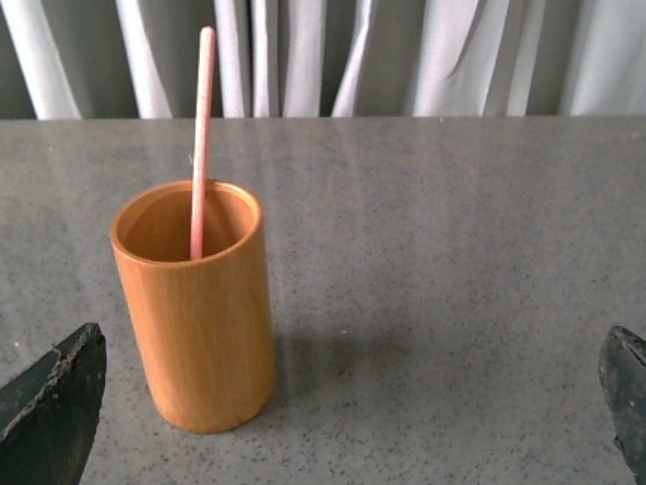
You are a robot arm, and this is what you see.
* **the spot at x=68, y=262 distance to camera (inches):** 19.4
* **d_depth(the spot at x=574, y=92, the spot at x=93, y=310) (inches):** 9.8
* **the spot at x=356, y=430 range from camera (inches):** 14.4
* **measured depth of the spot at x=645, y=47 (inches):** 25.2
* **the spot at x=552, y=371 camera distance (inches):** 15.8
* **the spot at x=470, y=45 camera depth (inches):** 25.2
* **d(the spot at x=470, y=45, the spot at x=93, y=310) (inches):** 18.4
